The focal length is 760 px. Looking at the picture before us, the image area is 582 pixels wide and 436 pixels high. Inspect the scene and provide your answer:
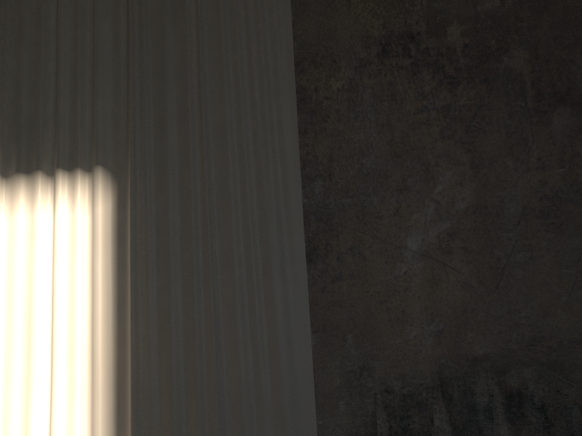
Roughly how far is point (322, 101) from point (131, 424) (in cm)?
360

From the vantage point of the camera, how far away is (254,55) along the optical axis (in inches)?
301

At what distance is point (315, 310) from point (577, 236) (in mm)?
2491

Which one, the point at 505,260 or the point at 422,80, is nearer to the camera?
the point at 505,260

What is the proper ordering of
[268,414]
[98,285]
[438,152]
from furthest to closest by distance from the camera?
[438,152] → [98,285] → [268,414]

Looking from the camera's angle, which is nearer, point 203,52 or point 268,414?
point 268,414

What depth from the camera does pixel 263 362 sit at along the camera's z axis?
6.60 metres

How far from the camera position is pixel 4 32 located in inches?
309

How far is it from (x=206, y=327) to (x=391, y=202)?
211 cm

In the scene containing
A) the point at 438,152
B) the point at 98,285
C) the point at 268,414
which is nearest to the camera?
the point at 268,414

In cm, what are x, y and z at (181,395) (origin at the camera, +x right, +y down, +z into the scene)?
(-97, 157, 653)

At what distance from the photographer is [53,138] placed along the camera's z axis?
296 inches

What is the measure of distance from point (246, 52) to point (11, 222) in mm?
2813

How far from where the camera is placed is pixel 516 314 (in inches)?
269

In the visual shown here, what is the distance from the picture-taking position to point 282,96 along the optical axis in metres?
7.50

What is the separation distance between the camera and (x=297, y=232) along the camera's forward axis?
7029 mm

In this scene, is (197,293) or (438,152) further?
(438,152)

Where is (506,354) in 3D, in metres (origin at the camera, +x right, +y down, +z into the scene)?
(1.92, 1.22, 6.70)

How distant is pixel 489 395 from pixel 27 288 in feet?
14.1

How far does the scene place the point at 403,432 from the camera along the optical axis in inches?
256

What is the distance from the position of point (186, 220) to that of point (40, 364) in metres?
1.88

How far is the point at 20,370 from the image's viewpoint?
6.69 meters

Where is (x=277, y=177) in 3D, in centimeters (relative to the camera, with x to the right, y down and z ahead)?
(-13, -37, 722)
